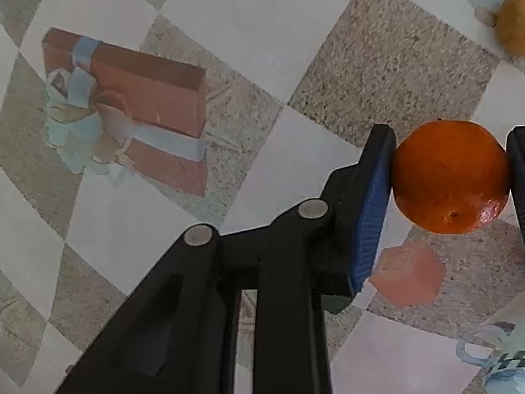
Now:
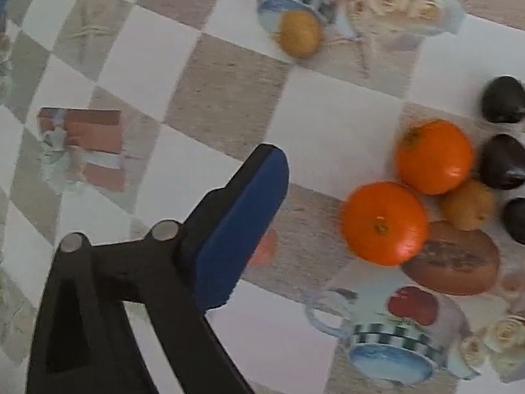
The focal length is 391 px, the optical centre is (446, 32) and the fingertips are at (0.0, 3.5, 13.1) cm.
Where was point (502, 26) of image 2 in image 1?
out of view
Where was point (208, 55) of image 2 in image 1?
[377, 15]
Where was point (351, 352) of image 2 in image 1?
[488, 378]
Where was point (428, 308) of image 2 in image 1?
out of view
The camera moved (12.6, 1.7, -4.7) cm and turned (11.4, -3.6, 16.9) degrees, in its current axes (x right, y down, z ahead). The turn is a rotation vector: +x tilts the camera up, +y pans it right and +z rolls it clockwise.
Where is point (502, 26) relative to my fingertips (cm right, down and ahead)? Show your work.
Same point in image 1: out of view, so can't triangulate
Depth ≈ 23.2 cm
Right of the camera = (x − centre x) × depth / focal length = (502 − 446) × 23.2 / 391 = 3.3 cm
Down from the camera = (y − centre y) × depth / focal length = (26 − 32) × 23.2 / 391 = -0.4 cm
From the fingertips = (right, down, depth) − fingertips = (3.3, -0.4, 23.2) − (0.0, 3.5, 13.1) = (3.3, -3.9, 10.1) cm
Between the fingers? no
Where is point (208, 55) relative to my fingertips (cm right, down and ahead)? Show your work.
Same point in image 1: (377, 15)
Lens distortion: too large to triangulate
Depth ≈ 19.9 cm
Right of the camera ≈ -14.0 cm
Down from the camera ≈ 1.3 cm
From the fingertips = (right, down, depth) − fingertips = (-14.0, 1.3, 19.9) − (0.0, 3.5, 13.1) = (-14.0, -2.2, 6.8) cm
Between the fingers? no
